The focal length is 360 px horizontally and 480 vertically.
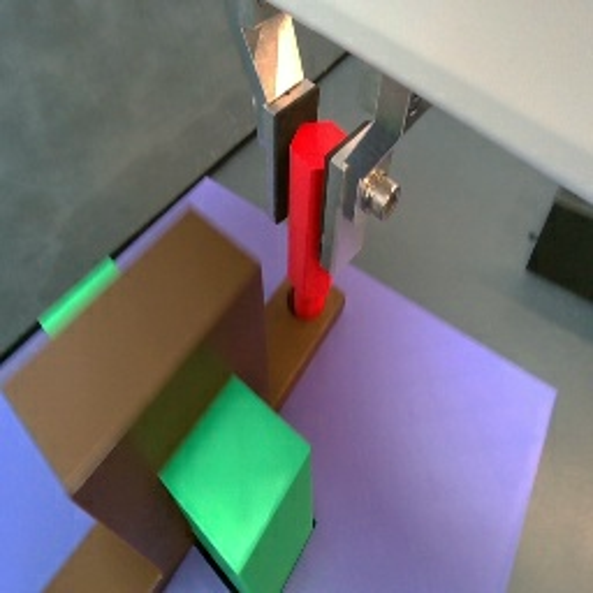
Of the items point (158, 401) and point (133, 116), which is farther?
point (133, 116)

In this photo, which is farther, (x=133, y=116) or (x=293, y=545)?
(x=133, y=116)

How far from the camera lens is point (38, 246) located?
274 millimetres

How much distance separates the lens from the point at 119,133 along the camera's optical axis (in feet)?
1.021

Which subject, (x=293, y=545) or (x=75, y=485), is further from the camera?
(x=293, y=545)

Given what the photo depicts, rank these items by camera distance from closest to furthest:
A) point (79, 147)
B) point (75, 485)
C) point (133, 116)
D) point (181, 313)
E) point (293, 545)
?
1. point (75, 485)
2. point (181, 313)
3. point (293, 545)
4. point (79, 147)
5. point (133, 116)

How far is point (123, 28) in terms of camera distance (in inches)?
12.57

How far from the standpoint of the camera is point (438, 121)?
1.260ft

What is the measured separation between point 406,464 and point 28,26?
0.354 meters

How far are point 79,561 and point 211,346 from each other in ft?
0.285

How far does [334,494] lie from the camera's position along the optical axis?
0.147 meters

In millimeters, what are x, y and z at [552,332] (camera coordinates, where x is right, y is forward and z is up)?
(177, 241, -17)

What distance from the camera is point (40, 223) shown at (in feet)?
0.904

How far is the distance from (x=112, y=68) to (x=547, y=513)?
0.391 m

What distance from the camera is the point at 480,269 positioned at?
27.4 centimetres

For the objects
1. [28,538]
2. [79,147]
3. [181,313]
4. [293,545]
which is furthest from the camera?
[79,147]

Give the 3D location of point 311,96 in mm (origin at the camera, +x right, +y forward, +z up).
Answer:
(8, 135, 57)

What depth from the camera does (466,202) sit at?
314 mm

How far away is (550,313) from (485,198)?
10.0 cm

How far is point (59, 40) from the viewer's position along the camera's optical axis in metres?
0.291

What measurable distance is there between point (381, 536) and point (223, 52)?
0.365 metres

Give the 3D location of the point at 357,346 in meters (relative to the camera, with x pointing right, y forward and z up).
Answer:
(0.034, 0.182, -0.018)
